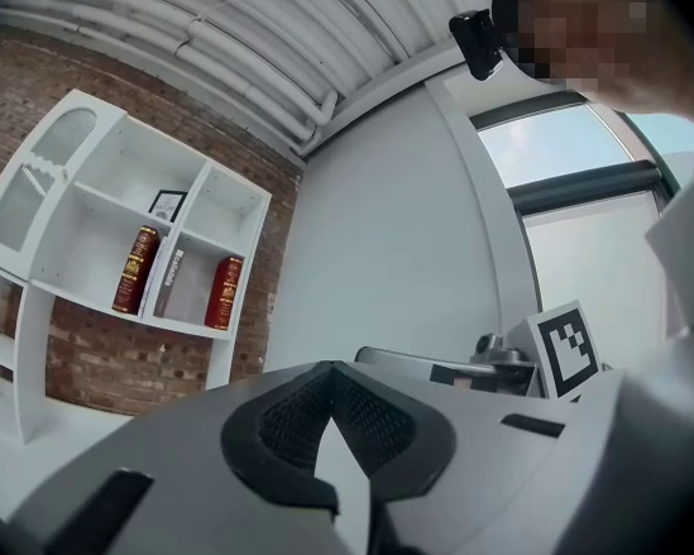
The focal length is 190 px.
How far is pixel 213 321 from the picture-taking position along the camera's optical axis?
22.94 inches

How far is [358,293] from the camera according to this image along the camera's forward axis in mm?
745

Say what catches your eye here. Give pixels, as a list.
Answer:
- red book [135,269]

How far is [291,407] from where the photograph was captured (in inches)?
3.00

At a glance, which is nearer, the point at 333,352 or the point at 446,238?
the point at 446,238

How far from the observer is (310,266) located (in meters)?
0.978

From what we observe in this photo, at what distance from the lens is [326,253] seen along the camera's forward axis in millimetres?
924

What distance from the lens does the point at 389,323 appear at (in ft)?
2.076

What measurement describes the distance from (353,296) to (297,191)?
100.0 centimetres

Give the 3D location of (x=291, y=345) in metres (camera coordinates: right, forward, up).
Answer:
(-0.269, 0.892, -0.341)

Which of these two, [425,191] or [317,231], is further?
[317,231]

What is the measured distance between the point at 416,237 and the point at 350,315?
38.1 centimetres

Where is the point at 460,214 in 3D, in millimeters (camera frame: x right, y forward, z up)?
(382, 573, 205)

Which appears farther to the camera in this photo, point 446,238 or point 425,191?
point 425,191

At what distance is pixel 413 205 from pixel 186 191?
101.1cm

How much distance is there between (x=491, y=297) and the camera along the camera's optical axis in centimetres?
46.5

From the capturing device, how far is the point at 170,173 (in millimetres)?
576

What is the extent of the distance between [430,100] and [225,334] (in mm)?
1486
